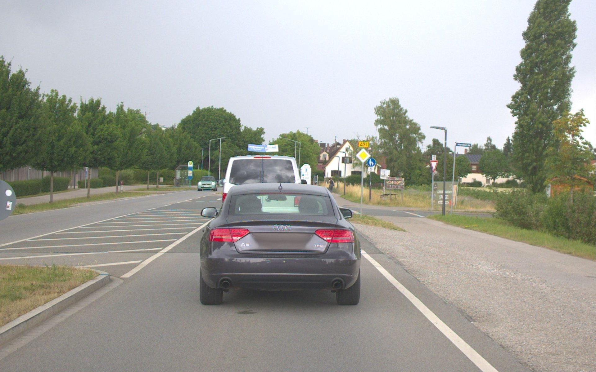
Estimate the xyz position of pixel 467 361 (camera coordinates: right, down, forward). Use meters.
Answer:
(1.39, 1.45, 8.60)

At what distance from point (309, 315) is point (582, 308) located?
407 cm

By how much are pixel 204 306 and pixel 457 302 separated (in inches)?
137

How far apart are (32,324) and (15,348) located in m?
0.80

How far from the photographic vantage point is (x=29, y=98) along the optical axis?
51.5 m

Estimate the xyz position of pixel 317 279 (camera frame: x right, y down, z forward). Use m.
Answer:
(0.22, 1.00, 11.04)

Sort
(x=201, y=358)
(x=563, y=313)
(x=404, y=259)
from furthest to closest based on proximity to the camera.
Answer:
(x=404, y=259) → (x=563, y=313) → (x=201, y=358)

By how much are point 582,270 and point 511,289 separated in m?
5.48

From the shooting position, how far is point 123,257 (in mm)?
18901

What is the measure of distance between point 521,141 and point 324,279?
50.8 metres

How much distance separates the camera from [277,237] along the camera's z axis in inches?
434

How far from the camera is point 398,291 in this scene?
13.8 meters

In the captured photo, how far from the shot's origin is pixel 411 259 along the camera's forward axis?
2020cm

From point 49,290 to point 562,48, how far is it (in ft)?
161

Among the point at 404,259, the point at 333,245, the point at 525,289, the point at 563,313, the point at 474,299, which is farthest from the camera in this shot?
the point at 404,259

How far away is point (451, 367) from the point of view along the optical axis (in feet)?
27.3

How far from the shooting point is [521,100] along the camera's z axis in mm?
60696

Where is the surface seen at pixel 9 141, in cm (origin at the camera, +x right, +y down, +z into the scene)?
(-1381, -197, 5126)

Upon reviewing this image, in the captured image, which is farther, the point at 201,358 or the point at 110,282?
the point at 110,282

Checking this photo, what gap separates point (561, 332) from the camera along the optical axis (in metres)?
10.9

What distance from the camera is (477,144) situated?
49.4m

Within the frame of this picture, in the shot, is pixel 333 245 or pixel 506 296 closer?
pixel 333 245

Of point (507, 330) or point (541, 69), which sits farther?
point (541, 69)
